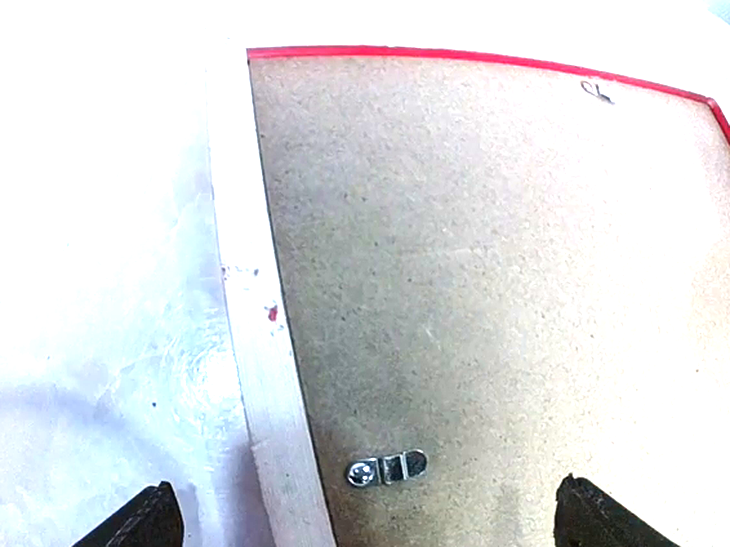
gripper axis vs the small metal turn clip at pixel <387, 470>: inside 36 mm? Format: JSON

{"value": true}

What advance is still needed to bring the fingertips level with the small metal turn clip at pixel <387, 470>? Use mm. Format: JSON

{"value_mm": 27}

